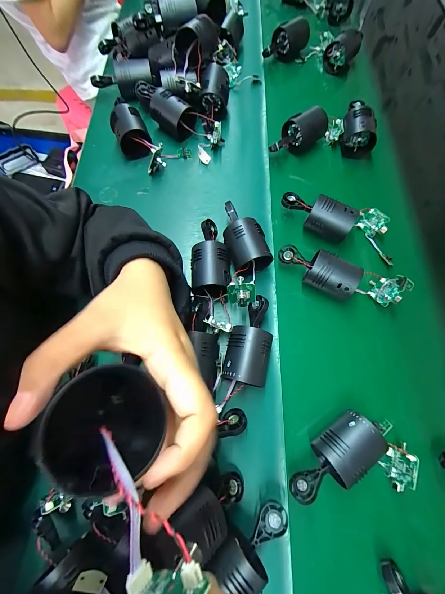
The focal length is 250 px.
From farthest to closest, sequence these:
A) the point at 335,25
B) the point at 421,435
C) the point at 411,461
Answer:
1. the point at 335,25
2. the point at 421,435
3. the point at 411,461

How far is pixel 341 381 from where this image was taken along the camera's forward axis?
26.99 inches

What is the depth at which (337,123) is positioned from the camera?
0.48m

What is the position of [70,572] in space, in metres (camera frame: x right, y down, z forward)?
(-0.139, 0.250, 0.226)

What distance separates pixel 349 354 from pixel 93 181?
0.73 m

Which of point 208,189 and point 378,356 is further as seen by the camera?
point 378,356

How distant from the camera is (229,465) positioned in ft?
0.97

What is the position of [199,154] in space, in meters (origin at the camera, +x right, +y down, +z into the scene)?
(-0.040, -0.251, 0.438)

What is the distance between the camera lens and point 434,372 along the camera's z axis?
583 millimetres

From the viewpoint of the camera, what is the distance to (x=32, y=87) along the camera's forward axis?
1286mm

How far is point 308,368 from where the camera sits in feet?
2.36

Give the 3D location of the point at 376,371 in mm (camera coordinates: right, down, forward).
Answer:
(405, 196, 653)

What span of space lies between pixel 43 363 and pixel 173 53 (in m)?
0.54

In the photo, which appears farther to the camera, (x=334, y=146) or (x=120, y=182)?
(x=334, y=146)

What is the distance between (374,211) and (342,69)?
39.9 cm

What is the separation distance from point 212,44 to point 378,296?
50.7 centimetres

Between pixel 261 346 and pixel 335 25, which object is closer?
pixel 261 346

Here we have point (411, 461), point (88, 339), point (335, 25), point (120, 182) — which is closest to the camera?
point (88, 339)

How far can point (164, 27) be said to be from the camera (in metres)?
0.43

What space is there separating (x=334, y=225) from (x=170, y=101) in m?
0.34

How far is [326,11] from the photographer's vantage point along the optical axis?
60.4 cm

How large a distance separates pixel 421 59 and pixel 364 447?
1088 millimetres

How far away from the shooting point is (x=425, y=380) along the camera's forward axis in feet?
1.93
